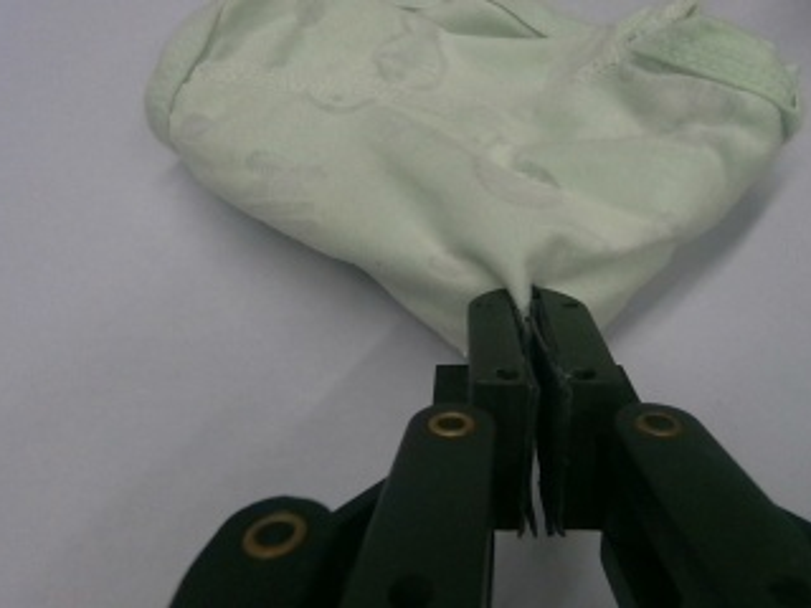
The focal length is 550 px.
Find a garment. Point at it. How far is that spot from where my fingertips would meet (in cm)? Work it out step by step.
Where the fingertips would meet: pixel (513, 340), depth ≈ 11.4 cm
Garment: pixel (487, 145), depth ≈ 11.4 cm
Forward = object depth − fingertip depth = 11.4 − 11.4 = 0.0 cm
Right of the fingertips ≈ -0.5 cm
Down from the fingertips ≈ -4.0 cm
Distance = √(forward² + right² + down²) = √(0.0² + (-0.5)² + (-4.0)²) = 4.0 cm
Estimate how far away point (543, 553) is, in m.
0.10
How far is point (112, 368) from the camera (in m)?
0.12
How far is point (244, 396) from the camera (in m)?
0.12
